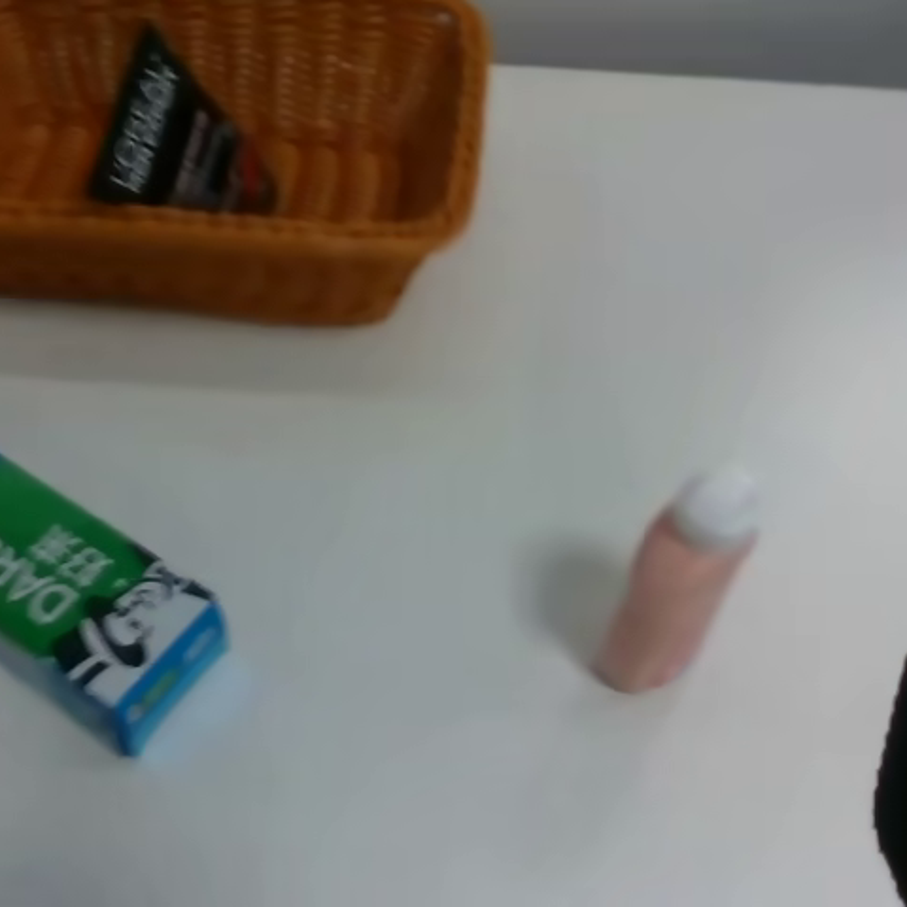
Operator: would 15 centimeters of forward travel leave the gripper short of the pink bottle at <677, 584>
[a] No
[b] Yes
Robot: [b] Yes
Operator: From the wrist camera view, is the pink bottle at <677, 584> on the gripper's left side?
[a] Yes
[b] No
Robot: [b] No
